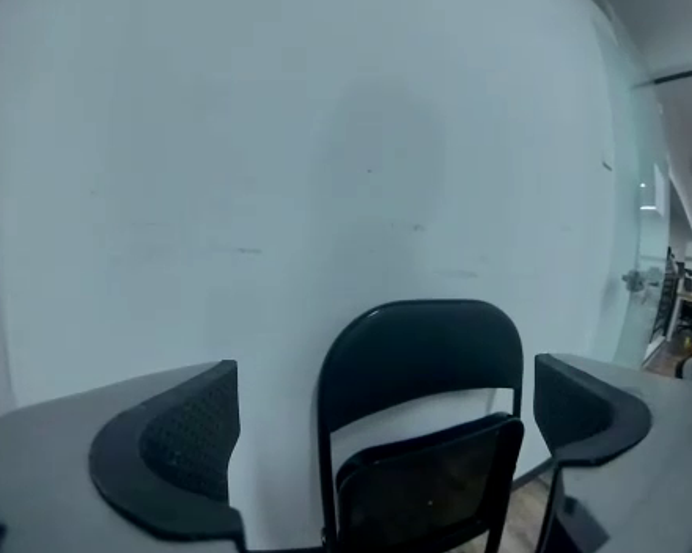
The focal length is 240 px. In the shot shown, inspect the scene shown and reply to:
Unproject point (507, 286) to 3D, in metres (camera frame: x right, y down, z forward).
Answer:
(0.361, 0.031, 0.463)

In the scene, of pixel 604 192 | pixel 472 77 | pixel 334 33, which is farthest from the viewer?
pixel 604 192

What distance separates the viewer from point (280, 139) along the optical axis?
32.6cm

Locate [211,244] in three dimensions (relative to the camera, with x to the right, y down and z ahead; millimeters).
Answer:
(-202, -44, 340)

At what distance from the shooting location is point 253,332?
37.7cm

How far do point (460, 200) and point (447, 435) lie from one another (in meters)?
0.45

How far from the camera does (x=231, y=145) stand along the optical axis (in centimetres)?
31.5

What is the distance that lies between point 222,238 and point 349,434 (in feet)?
1.36

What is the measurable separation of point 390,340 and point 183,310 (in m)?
0.33

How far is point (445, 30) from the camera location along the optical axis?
1.027 ft

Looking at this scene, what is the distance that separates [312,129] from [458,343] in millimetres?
452

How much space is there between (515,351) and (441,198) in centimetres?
37.2

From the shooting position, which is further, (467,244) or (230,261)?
(467,244)

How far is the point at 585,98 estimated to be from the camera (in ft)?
1.33

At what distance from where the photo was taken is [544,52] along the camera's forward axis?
0.35m

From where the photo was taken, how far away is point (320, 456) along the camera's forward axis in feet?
1.20

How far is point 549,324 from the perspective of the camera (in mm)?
528

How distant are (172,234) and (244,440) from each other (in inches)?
15.21

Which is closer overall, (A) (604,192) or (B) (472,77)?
(B) (472,77)

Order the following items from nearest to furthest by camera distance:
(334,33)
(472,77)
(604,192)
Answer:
(334,33), (472,77), (604,192)

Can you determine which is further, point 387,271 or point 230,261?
point 387,271

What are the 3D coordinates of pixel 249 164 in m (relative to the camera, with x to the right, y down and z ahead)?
(-0.149, -0.163, 0.326)

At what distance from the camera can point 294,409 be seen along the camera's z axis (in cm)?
41.8
